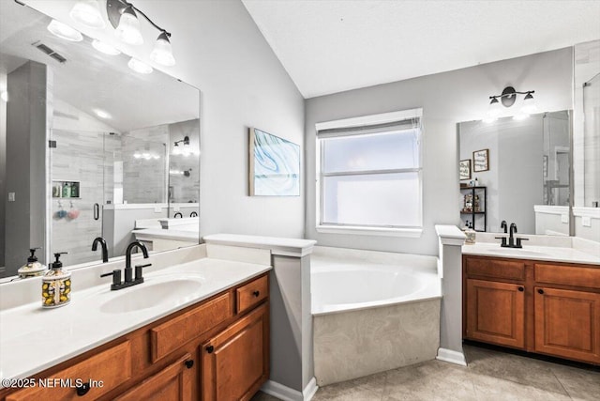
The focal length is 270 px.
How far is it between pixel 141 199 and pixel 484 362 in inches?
107

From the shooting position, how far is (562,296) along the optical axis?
78.2 inches

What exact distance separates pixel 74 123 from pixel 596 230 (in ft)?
11.7

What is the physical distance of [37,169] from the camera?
3.81ft

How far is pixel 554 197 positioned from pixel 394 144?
5.06 feet

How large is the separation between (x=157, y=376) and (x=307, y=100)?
3.22 m

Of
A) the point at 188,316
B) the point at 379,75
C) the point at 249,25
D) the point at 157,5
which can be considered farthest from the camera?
the point at 379,75

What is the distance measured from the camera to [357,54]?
2.71 meters

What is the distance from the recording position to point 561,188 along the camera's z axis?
2445 mm

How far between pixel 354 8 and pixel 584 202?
2.59 metres

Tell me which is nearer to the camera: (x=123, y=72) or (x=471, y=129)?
(x=123, y=72)

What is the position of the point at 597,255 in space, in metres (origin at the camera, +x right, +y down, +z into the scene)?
(2.28, 0.42, 2.05)

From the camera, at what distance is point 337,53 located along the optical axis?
2719 millimetres

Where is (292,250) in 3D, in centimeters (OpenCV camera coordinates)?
(-5, 30, 162)

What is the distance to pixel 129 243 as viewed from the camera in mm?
1509

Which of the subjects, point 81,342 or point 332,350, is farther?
point 332,350

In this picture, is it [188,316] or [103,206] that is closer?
[188,316]

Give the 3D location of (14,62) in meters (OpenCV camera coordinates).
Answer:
(-1.17, -0.56, 1.10)

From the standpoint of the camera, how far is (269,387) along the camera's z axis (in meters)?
1.73

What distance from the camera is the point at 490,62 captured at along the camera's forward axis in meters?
2.63

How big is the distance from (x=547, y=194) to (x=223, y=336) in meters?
3.01

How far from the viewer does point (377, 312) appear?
6.42 ft

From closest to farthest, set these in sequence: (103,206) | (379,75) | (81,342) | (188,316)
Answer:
(81,342)
(188,316)
(103,206)
(379,75)
